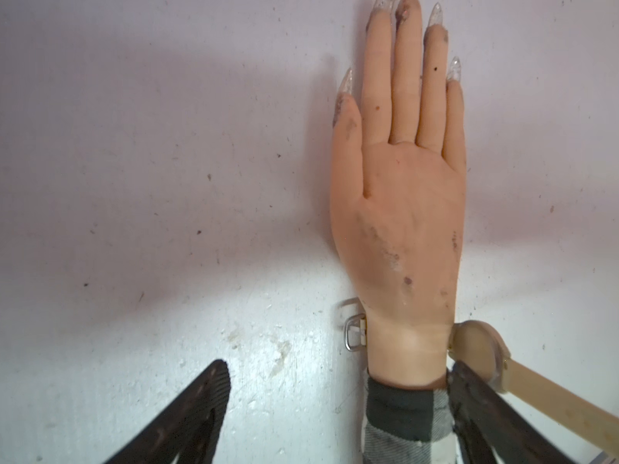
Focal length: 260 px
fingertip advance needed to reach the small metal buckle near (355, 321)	6 cm
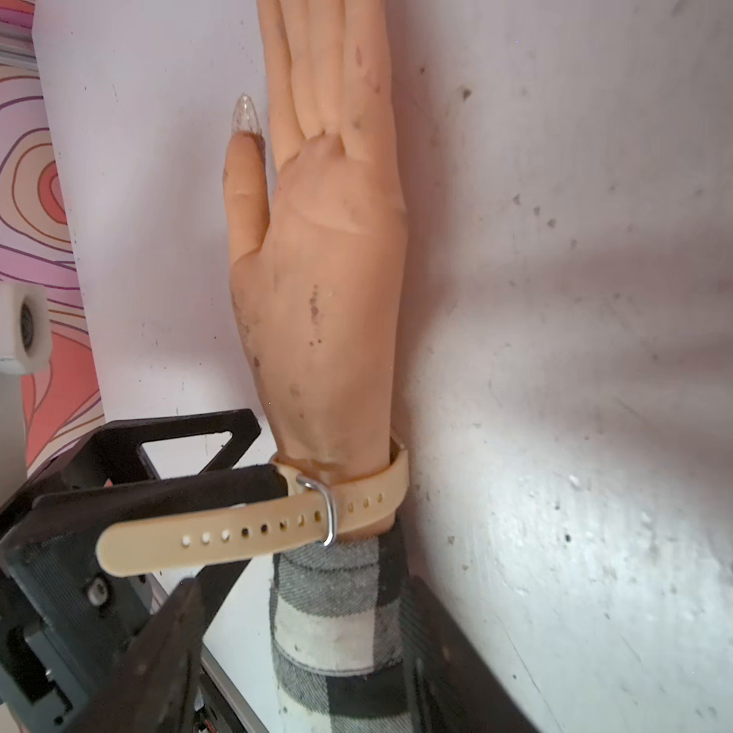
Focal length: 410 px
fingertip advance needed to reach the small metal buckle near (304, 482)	5 cm
